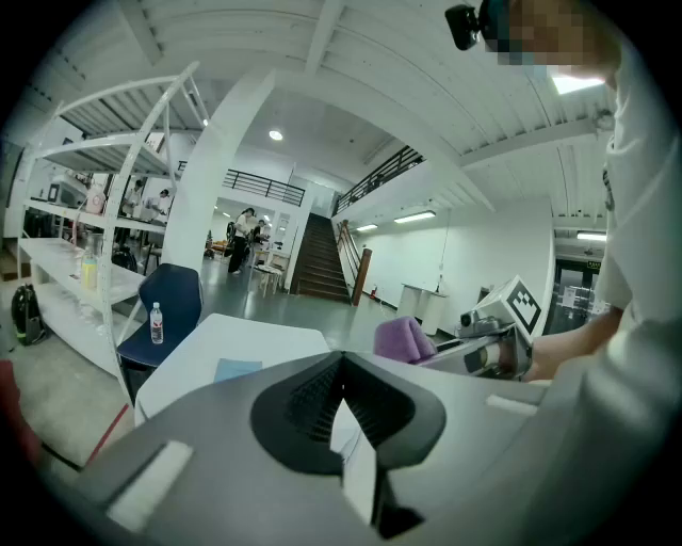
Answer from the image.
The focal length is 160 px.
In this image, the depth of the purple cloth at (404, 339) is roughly 14.7 cm.
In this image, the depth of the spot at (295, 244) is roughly 296.3 cm.
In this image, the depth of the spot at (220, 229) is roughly 474.7 cm.
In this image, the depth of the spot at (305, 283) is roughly 321.5 cm.
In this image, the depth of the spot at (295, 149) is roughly 501.4 cm.
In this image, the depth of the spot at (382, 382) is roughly 6.7 cm.
